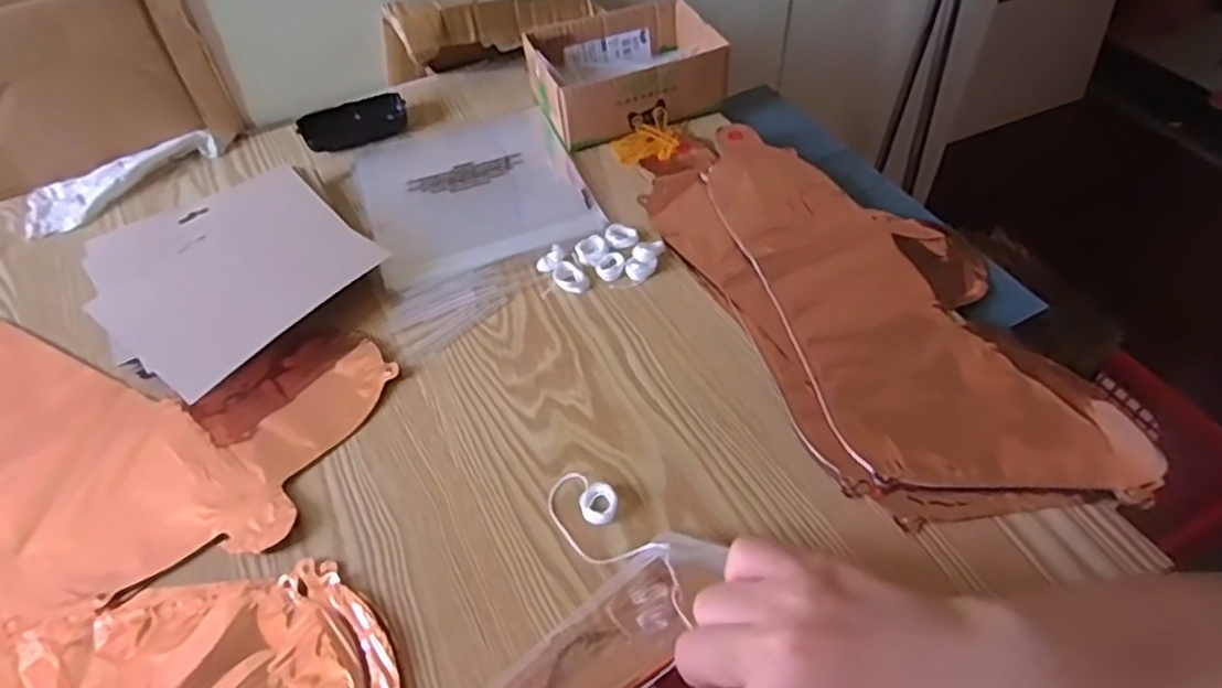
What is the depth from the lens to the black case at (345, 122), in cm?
75.7
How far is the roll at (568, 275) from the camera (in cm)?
61.0
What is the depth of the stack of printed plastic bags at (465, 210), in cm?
69.3
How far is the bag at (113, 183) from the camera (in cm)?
70.9
